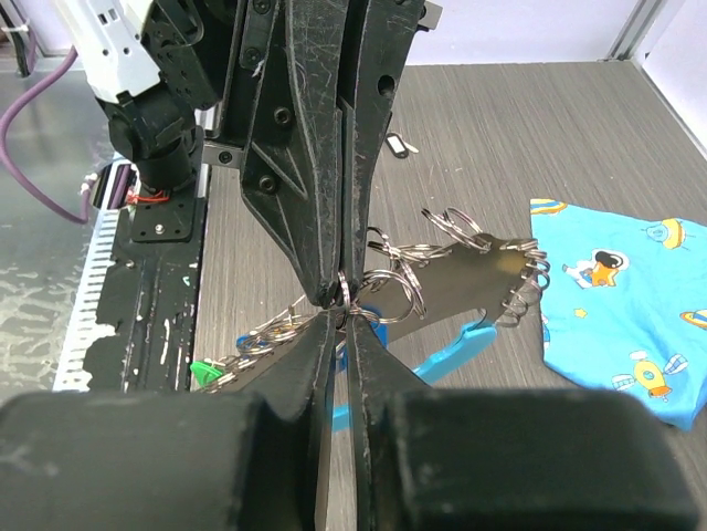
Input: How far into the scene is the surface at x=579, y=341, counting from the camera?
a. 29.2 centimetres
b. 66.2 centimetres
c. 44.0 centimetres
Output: c
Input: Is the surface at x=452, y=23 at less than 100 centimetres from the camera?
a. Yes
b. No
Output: a
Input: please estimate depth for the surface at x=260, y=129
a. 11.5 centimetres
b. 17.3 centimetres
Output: b
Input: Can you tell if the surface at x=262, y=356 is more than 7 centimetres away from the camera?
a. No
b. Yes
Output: b
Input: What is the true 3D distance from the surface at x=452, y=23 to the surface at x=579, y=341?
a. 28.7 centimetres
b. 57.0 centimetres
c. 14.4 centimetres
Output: b
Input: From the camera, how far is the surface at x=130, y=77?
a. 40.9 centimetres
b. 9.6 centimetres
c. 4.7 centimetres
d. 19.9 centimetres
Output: a
